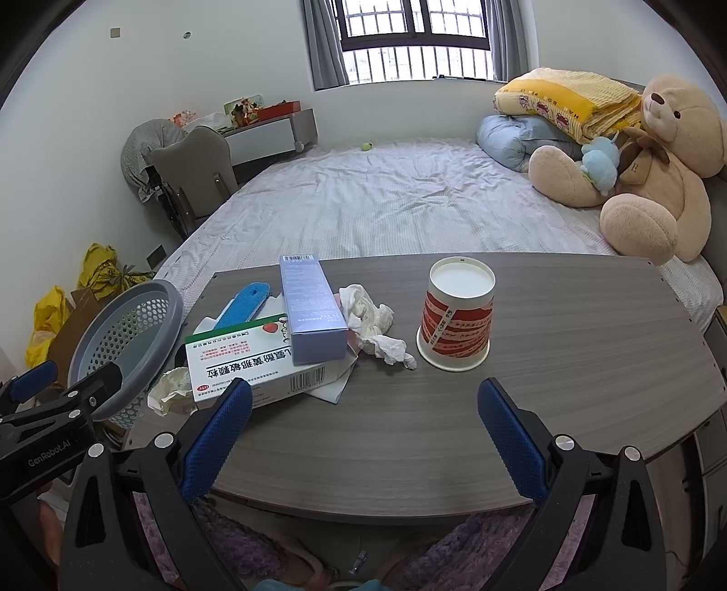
- d(the surface at (x=375, y=373), the surface at (x=158, y=323)): 455 millimeters.
- depth at the surface at (x=375, y=373): 251 millimeters.
- distance camera to the surface at (x=157, y=285): 378 millimeters.
- depth reading for the surface at (x=158, y=323): 438 millimeters.
- estimated 3D distance, the surface at (x=365, y=155) to the surface at (x=386, y=533): 1496 millimeters.
- d_depth(the surface at (x=184, y=286), the surface at (x=416, y=487)): 406 millimeters.
- nearer to lens (the surface at (x=365, y=155) / the surface at (x=386, y=533)): The surface at (x=386, y=533).
- line length the surface at (x=157, y=285) to the surface at (x=416, y=487): 471 millimeters.
